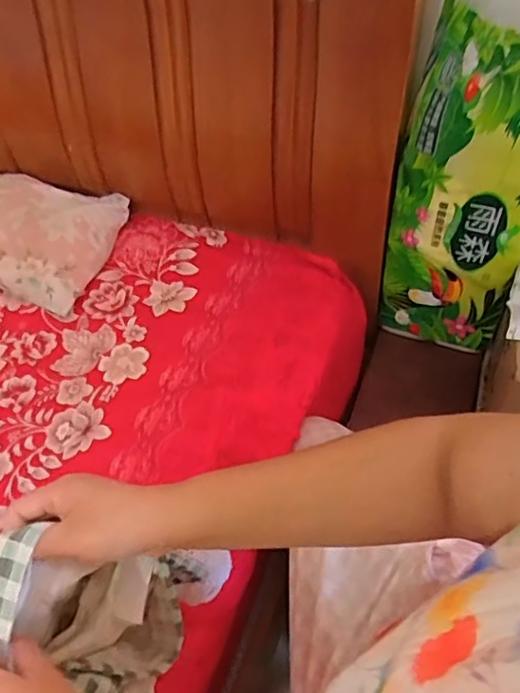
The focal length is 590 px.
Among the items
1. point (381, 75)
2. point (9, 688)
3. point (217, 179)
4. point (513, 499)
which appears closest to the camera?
point (513, 499)

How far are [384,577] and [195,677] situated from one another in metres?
0.241

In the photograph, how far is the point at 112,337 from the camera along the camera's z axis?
912 mm

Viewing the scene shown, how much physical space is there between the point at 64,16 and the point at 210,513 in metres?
0.754

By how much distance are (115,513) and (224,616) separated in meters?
0.339

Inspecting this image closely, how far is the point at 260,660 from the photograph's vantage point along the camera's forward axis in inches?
44.58

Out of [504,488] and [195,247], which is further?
[195,247]

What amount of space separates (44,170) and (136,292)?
1.013 feet

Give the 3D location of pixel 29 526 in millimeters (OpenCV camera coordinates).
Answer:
(-166, 130, 442)

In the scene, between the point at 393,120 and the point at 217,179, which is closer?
the point at 393,120

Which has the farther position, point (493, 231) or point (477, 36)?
point (493, 231)

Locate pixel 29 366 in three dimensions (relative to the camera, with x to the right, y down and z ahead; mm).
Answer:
(-338, 29, 895)

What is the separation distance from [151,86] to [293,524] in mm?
685

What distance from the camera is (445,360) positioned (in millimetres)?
1024

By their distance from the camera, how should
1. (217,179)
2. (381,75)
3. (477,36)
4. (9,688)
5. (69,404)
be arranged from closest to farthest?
1. (9,688)
2. (477,36)
3. (381,75)
4. (69,404)
5. (217,179)

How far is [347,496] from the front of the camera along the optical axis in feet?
1.451

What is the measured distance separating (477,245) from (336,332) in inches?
9.68

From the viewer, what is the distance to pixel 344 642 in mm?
574

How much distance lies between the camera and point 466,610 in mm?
311

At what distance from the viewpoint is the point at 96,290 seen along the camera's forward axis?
3.191ft

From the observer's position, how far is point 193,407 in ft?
2.649

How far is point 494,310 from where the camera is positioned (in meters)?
0.905

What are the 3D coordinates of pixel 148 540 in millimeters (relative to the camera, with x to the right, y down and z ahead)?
(-78, 136, 425)
